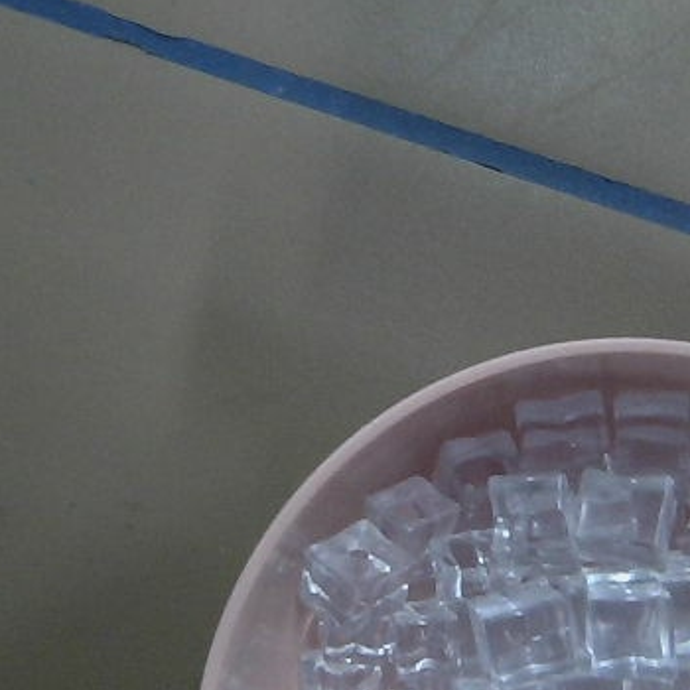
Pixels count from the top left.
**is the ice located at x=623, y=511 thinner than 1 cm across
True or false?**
False.

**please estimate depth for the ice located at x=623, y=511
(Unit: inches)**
Roughly 9.8 in.

